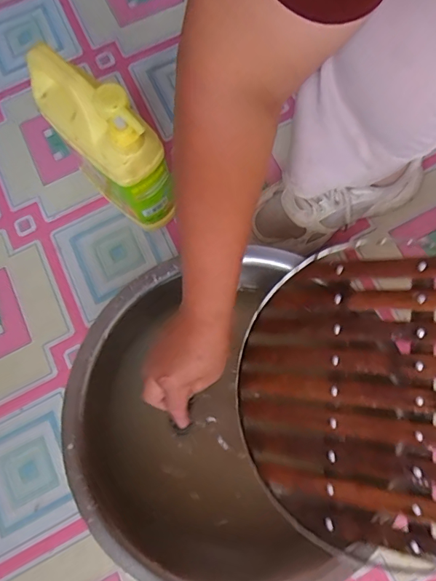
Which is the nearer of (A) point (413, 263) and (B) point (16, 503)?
(A) point (413, 263)

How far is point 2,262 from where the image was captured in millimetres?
620

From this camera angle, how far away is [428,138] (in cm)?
30.9

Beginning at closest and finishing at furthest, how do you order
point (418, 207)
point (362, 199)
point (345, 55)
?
point (345, 55)
point (362, 199)
point (418, 207)

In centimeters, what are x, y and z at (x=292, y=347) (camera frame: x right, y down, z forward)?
(7.9, 5.9, 46.3)

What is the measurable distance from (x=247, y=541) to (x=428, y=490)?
19.2 cm

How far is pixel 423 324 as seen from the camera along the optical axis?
1.305 ft

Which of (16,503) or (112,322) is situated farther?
(16,503)

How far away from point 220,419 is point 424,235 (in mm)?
368

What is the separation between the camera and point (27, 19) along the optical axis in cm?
72.5

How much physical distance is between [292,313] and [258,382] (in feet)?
0.275

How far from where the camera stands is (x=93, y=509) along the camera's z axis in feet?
1.397

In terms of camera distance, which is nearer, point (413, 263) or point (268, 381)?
point (413, 263)

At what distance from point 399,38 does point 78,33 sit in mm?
650

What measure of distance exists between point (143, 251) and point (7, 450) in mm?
297

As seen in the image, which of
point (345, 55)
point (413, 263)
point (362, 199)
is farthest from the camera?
point (362, 199)

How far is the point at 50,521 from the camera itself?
20.92 inches

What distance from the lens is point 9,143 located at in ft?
2.240

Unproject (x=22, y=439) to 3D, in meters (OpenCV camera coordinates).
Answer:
(-0.238, 0.183, 0.556)

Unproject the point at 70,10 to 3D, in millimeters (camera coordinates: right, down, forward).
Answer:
(-238, -455, 724)

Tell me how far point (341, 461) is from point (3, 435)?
0.405 m

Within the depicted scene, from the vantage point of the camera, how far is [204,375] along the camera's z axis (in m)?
0.419

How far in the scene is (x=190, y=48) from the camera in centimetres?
26.2
